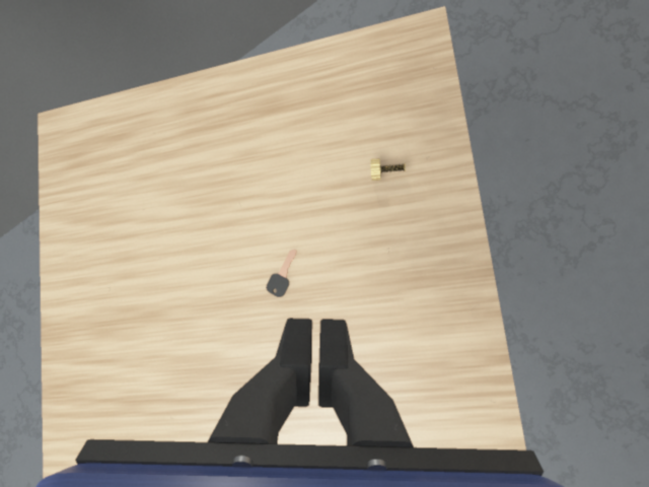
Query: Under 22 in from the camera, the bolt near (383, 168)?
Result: yes
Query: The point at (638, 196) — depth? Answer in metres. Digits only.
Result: 0.271
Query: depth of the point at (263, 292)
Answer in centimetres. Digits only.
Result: 32.6
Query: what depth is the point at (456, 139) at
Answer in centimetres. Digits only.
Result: 30.4
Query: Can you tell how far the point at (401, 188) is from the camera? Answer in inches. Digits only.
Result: 12.2
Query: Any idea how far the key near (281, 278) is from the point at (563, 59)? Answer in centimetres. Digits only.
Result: 31.2
